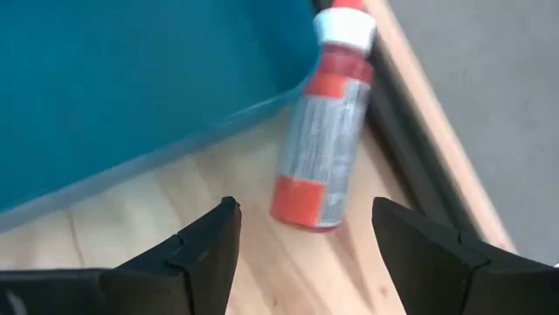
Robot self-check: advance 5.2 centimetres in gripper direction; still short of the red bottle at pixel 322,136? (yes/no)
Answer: No
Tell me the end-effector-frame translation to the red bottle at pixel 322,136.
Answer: 0.8 centimetres to the right; 2.1 centimetres up; 2.5 centimetres forward
